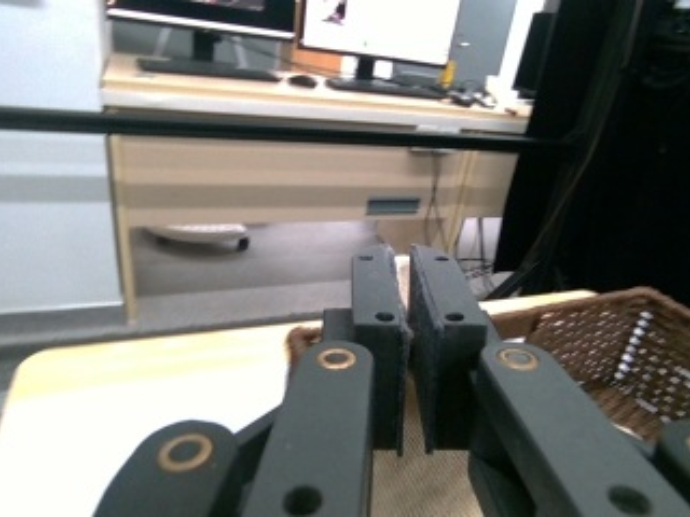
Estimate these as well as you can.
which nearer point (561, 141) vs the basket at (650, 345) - The basket at (650, 345)
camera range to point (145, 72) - 1.38 m
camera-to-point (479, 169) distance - 1.78 m
